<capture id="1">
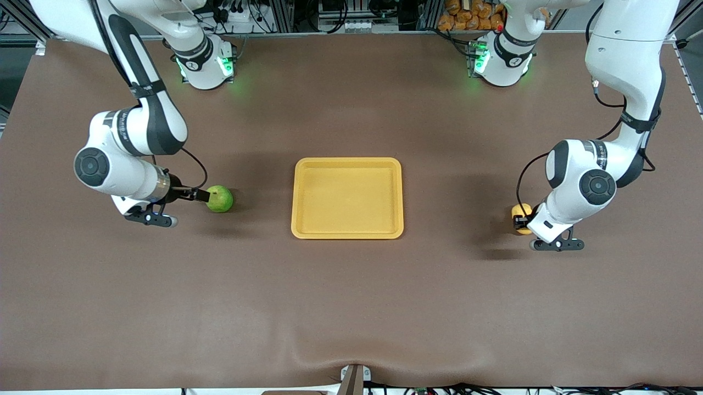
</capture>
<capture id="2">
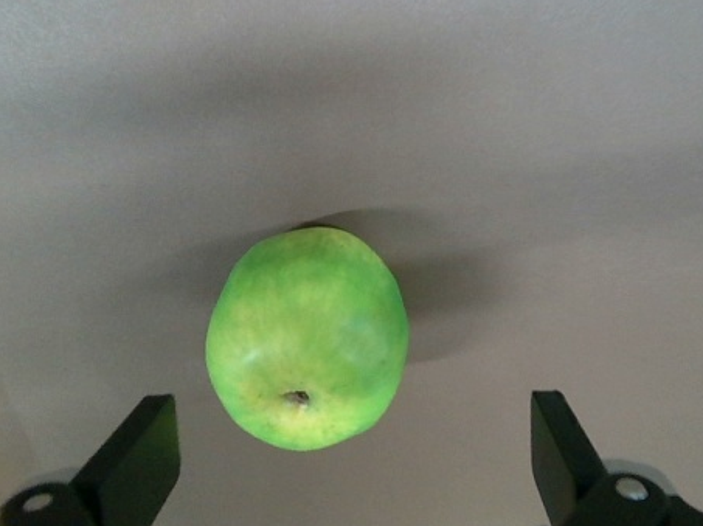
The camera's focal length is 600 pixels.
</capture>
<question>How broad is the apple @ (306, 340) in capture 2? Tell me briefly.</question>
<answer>Around 7.3 cm, I'd say.</answer>
